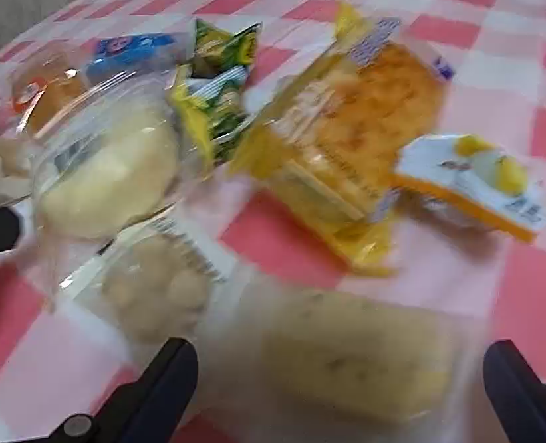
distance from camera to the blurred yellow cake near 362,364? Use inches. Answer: 4.7 inches
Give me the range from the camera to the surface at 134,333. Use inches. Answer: 5.6 inches
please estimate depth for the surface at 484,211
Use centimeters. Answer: 11.7 centimeters
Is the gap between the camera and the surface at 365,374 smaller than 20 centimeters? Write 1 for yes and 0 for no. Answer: 1
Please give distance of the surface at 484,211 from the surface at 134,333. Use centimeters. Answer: 13.0 centimeters
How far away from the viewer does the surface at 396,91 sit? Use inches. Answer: 5.8 inches
